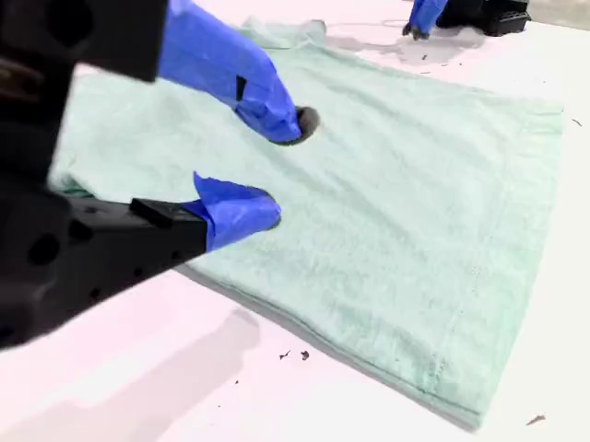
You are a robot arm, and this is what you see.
(1) So how far away from us is point 230,327 in this picture?
[A] 27 millimetres
[B] 242 millimetres
[C] 116 millimetres
[D] 56 millimetres
Solution: B
(2) What's the camera's distance to point 463,252?
[A] 399 millimetres
[B] 268 millimetres
Solution: B
(3) the depth at point 322,418?
[A] 203 millimetres
[B] 119 millimetres
[C] 347 millimetres
Solution: A
